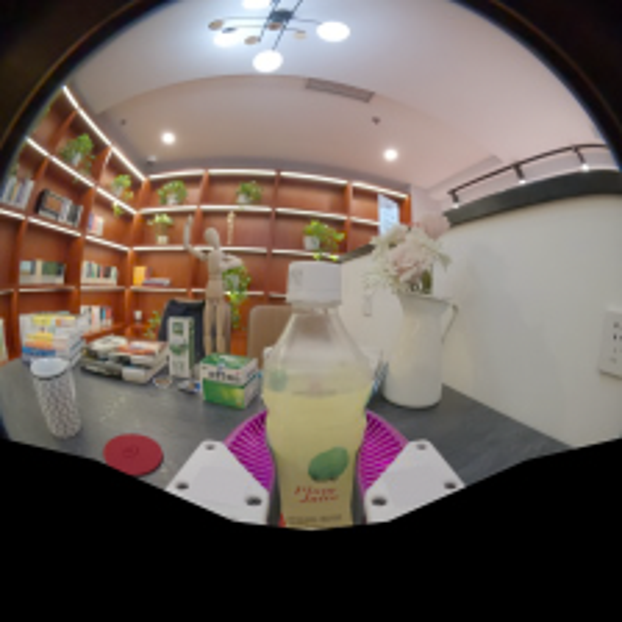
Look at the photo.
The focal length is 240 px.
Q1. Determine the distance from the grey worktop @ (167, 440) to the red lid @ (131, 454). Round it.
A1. ~6 cm.

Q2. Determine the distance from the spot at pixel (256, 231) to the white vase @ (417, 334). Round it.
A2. ~232 cm.

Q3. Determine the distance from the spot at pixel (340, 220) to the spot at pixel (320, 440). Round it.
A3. ~266 cm.

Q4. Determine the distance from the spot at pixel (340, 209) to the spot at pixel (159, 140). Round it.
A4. ~217 cm.

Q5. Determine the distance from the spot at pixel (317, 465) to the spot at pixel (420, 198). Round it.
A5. ~314 cm.

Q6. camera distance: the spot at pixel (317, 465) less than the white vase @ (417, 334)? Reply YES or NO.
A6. YES.

